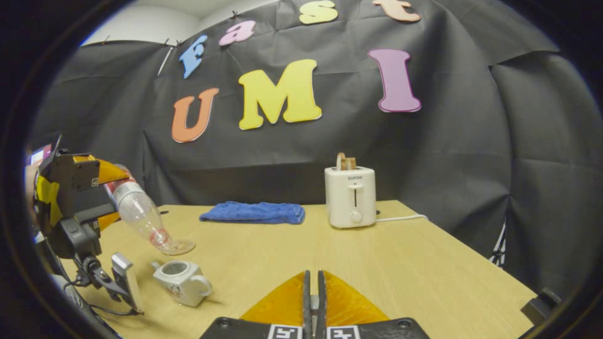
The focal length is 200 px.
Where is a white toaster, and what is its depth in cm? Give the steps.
Location: (349, 183)
Opposite edges: (326, 198), (375, 195)
Apparent size = √((375 - 326)² + (198 - 195)²) = 49 px
Actual size ≈ 12.8 cm
Distance from the camera = focal length × actual size / apparent size = 200 × 12.8 / 49 = 52.2 cm
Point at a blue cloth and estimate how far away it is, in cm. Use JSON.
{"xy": [229, 211], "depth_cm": 62.4}
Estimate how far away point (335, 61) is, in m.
0.62
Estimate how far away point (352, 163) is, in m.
0.56
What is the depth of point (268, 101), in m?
0.71
